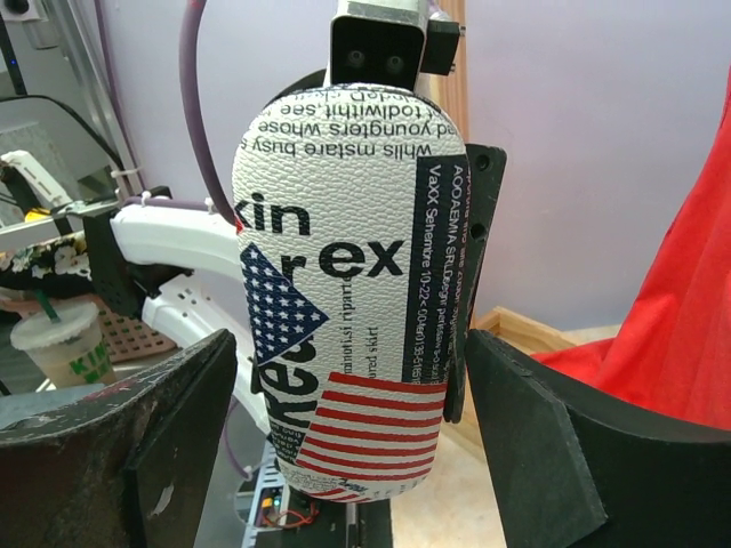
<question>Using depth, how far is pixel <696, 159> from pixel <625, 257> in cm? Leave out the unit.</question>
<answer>17.6</answer>
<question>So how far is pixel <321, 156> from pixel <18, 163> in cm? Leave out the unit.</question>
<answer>135.4</answer>
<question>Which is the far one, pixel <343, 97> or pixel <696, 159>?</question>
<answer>pixel <696, 159></answer>
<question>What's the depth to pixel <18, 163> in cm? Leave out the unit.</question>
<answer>111.4</answer>
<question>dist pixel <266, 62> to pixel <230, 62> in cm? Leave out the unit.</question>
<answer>5.0</answer>
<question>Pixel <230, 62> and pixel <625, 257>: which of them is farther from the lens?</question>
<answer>pixel <625, 257></answer>
